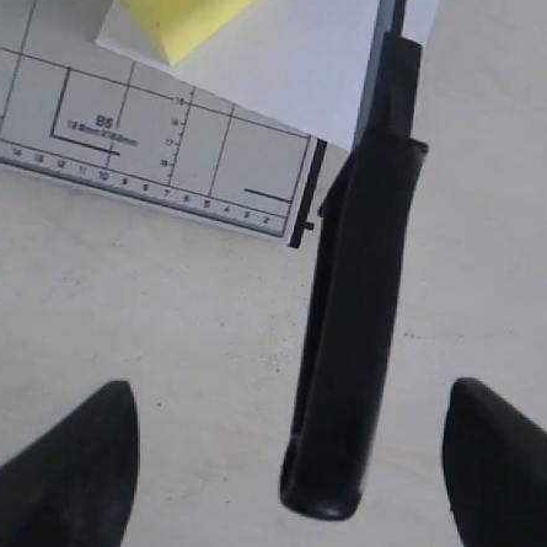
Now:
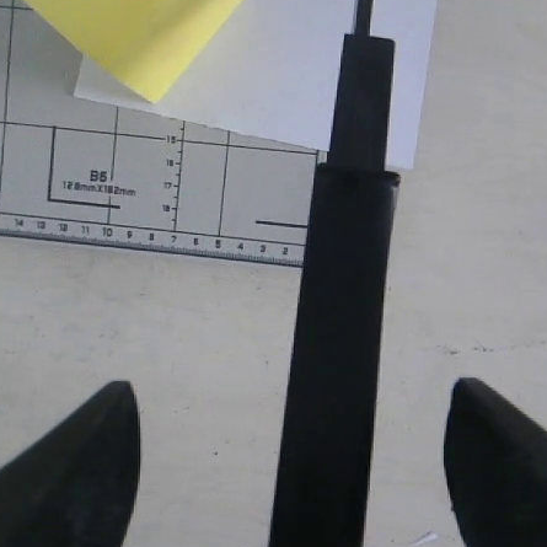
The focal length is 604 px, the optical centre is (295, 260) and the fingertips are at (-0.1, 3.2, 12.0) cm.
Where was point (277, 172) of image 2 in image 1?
[270, 148]
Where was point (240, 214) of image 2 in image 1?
[231, 180]
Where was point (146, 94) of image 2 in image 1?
[170, 54]
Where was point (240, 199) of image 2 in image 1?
[233, 167]
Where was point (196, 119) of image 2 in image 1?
[205, 87]
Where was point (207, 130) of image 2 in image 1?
[214, 99]
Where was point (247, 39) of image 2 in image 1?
[264, 26]
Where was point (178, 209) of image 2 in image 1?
[175, 166]
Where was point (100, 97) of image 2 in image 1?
[120, 49]
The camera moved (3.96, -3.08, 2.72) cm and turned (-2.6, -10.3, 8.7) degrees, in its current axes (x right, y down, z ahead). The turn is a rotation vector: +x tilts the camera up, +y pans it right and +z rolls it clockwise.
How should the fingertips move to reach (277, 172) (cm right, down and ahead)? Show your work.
In image 1: (270, 148)
Lens distortion: small
With the camera's turn undone = (270, 148) rotated by (2.6, 10.3, -8.7) degrees = (360, 115)
Shift in x = 360 - 277 = 83 px
Pixels from centre = 360 - 295 = 65 px
Depth = (focal length * move right - pixels from centre * move ahead) / shift = (604 * 3.96 - 65 * 2.72) / 83 = (2391.84 - 176.8) / 83 = 2215.04 / 83 = 26.7 cm
Right of the camera = (x - centre x) * depth / focal length = (277 - 295) * 26.7 / 604 = -0.8 cm
Down from the camera = (y - centre y) * depth / focal length = (172 - 260) * 26.7 / 604 = -3.9 cm
Offset = (right, down, depth) - fingertips = (-0.8, -3.9, 26.7) - (-0.1, 3.2, 12.0) = (-0.7, -7.1, 14.7) cm
Between the fingers? no
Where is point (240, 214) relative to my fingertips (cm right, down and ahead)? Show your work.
In image 1: (231, 180)
Lens distortion: small
With the camera's turn undone = (231, 180) rotated by (2.6, 10.3, -8.7) degrees = (326, 155)
Shift in x = 326 - 240 = 86 px
Pixels from centre = 326 - 295 = 31 px
Depth = (focal length * move right - pixels from centre * move ahead) / shift = (604 * 3.96 - 31 * 2.72) / 86 = (2391.84 - 84.32) / 86 = 2307.52 / 86 = 26.8 cm
Right of the camera = (x - centre x) * depth / focal length = (240 - 295) * 26.8 / 604 = -2.4 cm
Down from the camera = (y - centre y) * depth / focal length = (214 - 260) * 26.8 / 604 = -2.0 cm
Offset = (right, down, depth) - fingertips = (-2.4, -2.0, 26.8) - (-0.1, 3.2, 12.0) = (-2.3, -5.2, 14.8) cm
Between the fingers? no
